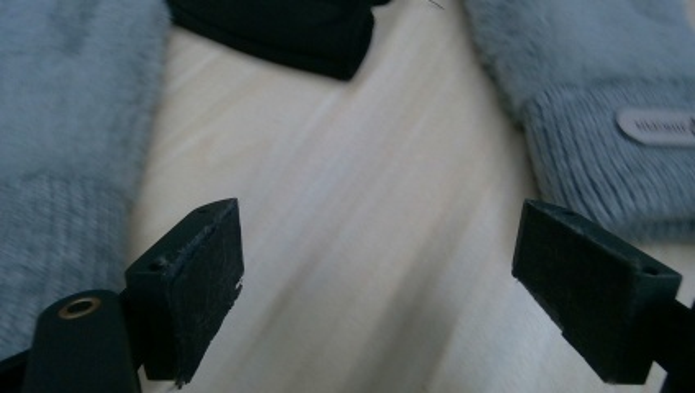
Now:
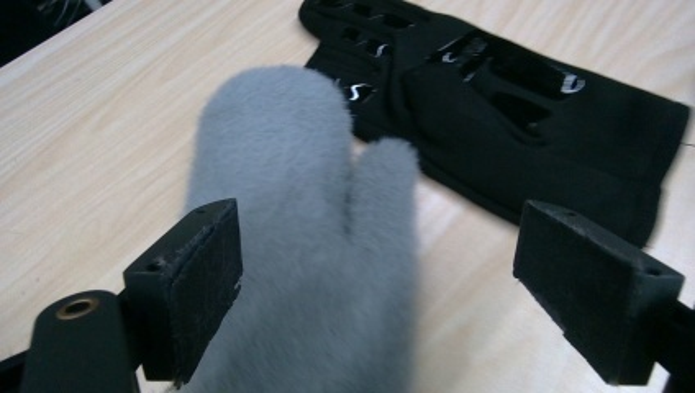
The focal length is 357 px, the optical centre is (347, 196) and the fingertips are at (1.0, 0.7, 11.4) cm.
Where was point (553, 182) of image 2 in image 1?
[288, 11]
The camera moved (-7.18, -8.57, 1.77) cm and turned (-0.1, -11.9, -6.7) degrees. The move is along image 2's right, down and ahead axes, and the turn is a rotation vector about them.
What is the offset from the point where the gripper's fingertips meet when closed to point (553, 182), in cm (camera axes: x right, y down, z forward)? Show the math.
Match in image 1: (288, 11)
Lens distortion: small
With the camera's turn undone = (288, 11) rotated by (0.1, 11.9, 6.7) degrees = (384, 10)
Disparity in y = 10 - 182 = -172 px
Pixels from centre = 10 - 196 = -186 px
Depth = (focal length × move down - pixels from centre × move ahead) / disparity = (357 × (-8.57) - (-186) × 1.77) / (-172) = (-3059.49 - (-329.22)) / (-172) = -2730.27 / (-172) = 15.9 cm
Right of the camera = (x - centre x) × depth / focal length = (553 - 347) × 15.9 / 357 = 9.2 cm
Down from the camera = (y - centre y) × depth / focal length = (182 - 196) × 15.9 / 357 = -0.6 cm
From the fingertips = (right, down, depth) - fingertips = (9.2, -0.6, 15.9) - (1.0, 0.7, 11.4) = (8.2, -1.3, 4.5) cm
Would the fingertips close on that exact spot? no
